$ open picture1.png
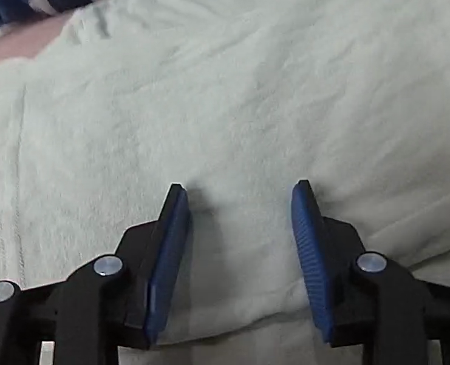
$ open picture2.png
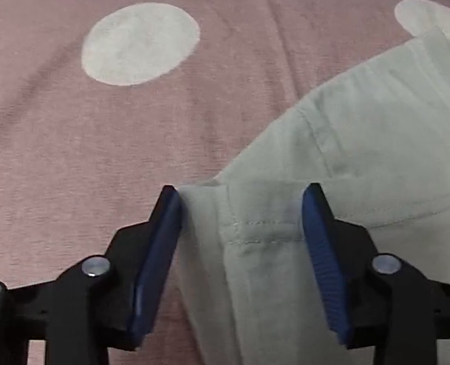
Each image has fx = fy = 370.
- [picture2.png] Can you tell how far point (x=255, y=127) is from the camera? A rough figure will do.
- Roughly 16cm.
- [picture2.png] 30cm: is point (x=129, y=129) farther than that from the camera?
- no
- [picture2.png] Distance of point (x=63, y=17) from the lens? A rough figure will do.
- 22cm.
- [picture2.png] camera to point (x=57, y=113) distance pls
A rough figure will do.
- The depth is 17cm.
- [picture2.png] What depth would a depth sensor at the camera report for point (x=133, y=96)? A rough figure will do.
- It's about 17cm away.
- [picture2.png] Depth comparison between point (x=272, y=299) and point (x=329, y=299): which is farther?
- That would be point (x=272, y=299).
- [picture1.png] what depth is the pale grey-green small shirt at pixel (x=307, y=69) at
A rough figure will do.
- Maybe 14cm.
